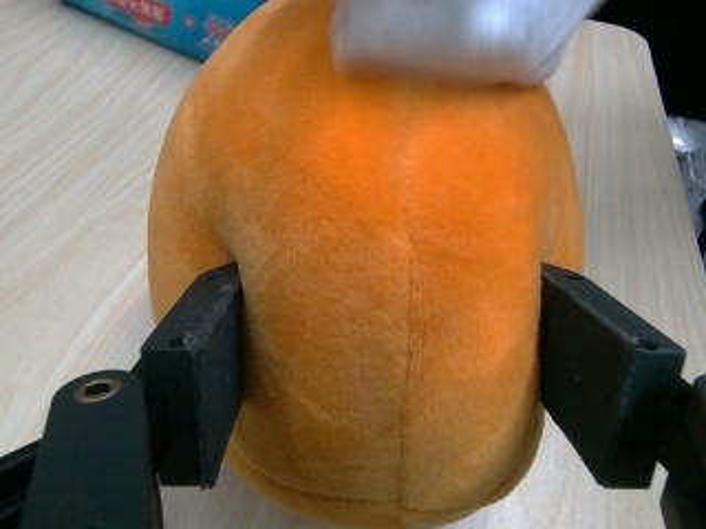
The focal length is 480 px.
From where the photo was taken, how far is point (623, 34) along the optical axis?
37.5 centimetres

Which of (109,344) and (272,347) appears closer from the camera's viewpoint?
(272,347)

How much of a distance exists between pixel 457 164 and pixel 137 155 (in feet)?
0.655

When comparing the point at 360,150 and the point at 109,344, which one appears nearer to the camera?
the point at 360,150

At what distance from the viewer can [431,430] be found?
0.253 feet

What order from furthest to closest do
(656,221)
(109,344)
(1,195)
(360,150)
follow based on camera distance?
(656,221)
(1,195)
(109,344)
(360,150)

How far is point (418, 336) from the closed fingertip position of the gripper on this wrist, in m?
0.040

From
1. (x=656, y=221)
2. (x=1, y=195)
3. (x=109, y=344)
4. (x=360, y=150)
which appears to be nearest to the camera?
(x=360, y=150)

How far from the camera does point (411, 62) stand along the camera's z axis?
0.256 ft

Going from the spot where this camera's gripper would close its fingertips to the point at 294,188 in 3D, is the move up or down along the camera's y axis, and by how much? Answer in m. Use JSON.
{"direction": "up", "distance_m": 0.020}

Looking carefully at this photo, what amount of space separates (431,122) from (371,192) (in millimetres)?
16

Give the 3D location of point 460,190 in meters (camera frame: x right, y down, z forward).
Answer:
(0.017, -0.011, 0.075)

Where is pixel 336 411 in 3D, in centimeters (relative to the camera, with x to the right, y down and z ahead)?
(-0.3, 2.4, 7.8)

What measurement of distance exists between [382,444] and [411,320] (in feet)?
0.070

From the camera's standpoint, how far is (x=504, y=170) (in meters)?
0.079

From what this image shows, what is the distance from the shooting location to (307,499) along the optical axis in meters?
0.083

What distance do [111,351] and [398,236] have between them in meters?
0.132

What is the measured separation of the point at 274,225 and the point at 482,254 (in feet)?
0.109

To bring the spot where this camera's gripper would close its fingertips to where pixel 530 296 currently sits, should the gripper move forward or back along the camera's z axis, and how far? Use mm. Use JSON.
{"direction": "back", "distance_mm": 31}

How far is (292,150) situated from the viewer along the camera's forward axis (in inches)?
3.03

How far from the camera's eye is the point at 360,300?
0.243ft

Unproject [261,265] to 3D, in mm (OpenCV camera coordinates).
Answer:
(-15, 0, 79)

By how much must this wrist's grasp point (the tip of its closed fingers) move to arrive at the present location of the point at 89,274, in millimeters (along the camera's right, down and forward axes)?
(-109, -4, 69)

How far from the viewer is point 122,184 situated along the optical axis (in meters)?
0.216

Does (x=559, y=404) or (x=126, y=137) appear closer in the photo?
(x=559, y=404)

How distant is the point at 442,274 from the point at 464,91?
0.105 ft

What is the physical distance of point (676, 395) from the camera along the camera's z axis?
0.234 feet
